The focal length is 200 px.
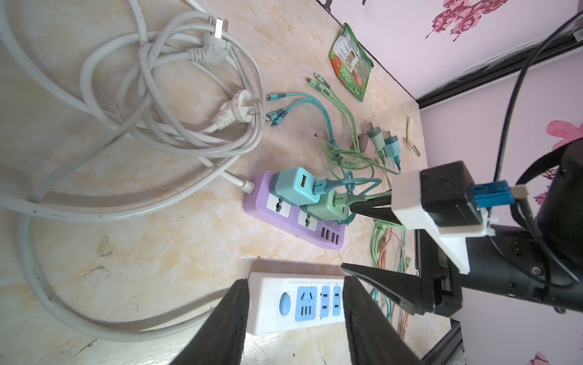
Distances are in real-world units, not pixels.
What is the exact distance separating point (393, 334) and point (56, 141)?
0.793 ft

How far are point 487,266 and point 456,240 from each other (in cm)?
4.8

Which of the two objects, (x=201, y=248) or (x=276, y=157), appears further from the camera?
(x=276, y=157)

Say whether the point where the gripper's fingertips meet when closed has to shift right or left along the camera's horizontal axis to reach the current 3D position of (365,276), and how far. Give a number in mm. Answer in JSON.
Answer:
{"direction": "right", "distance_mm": 71}

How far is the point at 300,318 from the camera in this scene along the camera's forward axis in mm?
237

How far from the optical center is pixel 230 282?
22.2 centimetres

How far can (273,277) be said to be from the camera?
0.224 m

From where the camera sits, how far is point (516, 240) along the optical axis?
16.7 cm

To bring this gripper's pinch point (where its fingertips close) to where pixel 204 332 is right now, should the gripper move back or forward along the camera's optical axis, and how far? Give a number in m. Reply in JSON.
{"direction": "back", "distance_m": 0.032}

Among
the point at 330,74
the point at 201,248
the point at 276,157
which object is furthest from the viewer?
the point at 330,74

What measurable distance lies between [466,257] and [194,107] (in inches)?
11.45

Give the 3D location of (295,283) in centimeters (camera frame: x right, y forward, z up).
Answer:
(0.1, 24.2, -12.2)

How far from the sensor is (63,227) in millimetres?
150

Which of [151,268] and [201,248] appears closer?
[151,268]

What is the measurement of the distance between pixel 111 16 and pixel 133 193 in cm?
15.7

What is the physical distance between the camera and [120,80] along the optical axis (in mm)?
187

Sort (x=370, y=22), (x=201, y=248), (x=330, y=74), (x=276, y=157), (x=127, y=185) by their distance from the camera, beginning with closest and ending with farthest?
(x=127, y=185) < (x=201, y=248) < (x=276, y=157) < (x=330, y=74) < (x=370, y=22)

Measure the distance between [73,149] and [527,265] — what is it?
14.42 inches

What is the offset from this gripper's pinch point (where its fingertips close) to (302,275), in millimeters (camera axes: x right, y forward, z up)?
(11, 168, -71)

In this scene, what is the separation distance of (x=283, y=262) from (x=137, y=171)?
19.0 cm

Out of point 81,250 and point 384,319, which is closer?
point 384,319

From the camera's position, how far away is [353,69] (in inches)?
18.30

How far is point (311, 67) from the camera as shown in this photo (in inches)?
14.97

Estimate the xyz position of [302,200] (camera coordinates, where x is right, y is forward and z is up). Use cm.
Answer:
(0.9, 22.7, -2.8)

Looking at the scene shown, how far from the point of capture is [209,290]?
0.207 meters

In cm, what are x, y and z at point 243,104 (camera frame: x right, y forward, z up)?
(-5.8, 23.0, 7.3)

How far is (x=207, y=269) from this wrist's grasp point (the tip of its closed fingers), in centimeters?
15.1
